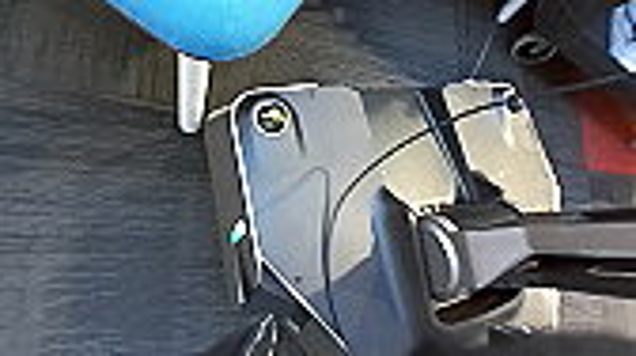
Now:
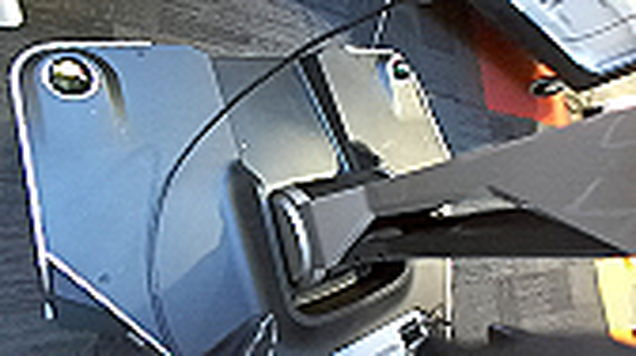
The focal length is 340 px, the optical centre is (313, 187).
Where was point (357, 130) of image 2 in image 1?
[477, 161]
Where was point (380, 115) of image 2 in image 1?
[495, 145]
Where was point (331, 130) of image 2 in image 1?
[452, 160]
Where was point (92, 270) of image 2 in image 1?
[291, 272]
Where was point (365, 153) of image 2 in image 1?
[485, 183]
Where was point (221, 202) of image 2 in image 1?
[374, 222]
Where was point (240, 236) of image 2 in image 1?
[390, 251]
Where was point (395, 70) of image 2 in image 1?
[509, 103]
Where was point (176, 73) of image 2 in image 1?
[337, 111]
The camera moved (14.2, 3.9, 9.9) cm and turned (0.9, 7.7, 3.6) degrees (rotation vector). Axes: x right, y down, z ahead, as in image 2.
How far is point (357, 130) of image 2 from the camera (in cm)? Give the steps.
Match in image 1: (477, 161)
Lens distortion: small
With the camera's turn undone = (477, 161) rotated by (-0.9, -7.7, -3.6) degrees = (422, 159)
Shift in x = 422 − 357 = 65 px
Pixels from centre = 422 − 313 = 109 px
Depth = (focal length × move right − pixels from centre × move ahead) / shift = (340 × 14.2 − 109 × 9.9) / 65 = (4828 − 1079.1) / 65 = 3748.9 / 65 = 57.7 cm
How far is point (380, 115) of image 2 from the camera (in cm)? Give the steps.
Match in image 1: (495, 145)
Lens distortion: small
With the camera's turn undone = (495, 145) rotated by (-0.9, -7.7, -3.6) degrees = (437, 143)
Shift in x = 437 − 380 = 57 px
Pixels from centre = 437 − 313 = 124 px
Depth = (focal length × move right − pixels from centre × move ahead) / shift = (340 × 14.2 − 124 × 9.9) / 57 = (4828 − 1227.6) / 57 = 3600.4 / 57 = 63.2 cm
